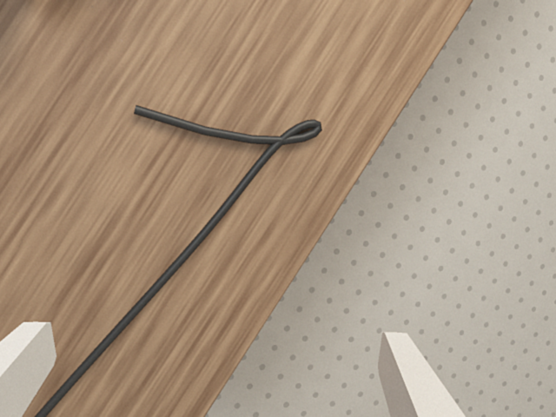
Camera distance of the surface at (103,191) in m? 0.318
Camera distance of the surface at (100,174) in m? 0.316
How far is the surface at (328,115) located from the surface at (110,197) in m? 0.172
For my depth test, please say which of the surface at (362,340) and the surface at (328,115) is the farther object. surface at (362,340)
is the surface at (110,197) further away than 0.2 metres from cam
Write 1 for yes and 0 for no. 1
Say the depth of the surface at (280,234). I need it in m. 0.355
